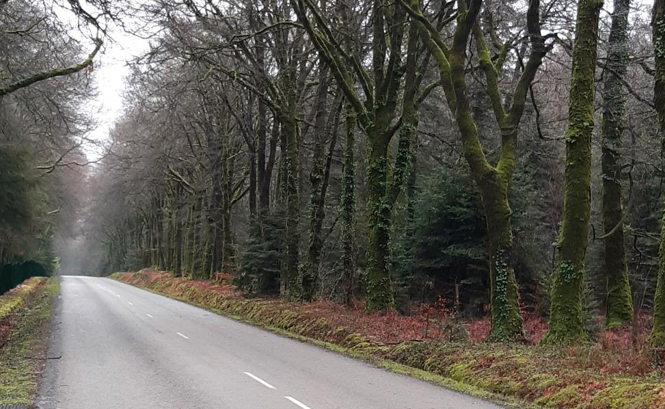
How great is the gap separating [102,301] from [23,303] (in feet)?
16.1

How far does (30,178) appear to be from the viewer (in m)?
26.0

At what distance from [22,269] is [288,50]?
33.1 meters

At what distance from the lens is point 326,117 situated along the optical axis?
24.0 metres

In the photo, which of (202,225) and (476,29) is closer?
(476,29)

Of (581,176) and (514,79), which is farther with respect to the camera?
(514,79)

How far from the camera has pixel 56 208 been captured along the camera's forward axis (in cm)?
4748

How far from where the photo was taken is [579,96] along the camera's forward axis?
41.0ft

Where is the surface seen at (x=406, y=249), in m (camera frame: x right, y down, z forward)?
(2.90, 1.74, 22.89)

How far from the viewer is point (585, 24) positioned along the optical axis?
12438 millimetres

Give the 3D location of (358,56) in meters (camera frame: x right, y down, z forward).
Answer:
(0.85, -4.84, 19.25)

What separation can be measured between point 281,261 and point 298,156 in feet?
16.9

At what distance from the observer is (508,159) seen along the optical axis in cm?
1439

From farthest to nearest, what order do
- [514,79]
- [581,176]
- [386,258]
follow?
[514,79]
[386,258]
[581,176]

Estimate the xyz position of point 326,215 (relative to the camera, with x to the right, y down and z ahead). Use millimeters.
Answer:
(-318, 545, 30199)

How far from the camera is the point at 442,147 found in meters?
29.4

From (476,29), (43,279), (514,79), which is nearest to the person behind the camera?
(476,29)

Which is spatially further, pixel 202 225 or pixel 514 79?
pixel 202 225

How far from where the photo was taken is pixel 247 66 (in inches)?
830

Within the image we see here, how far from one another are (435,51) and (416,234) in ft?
27.0

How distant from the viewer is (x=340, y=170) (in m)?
32.5

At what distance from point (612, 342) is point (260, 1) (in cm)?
1620

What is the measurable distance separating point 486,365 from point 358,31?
38.4ft
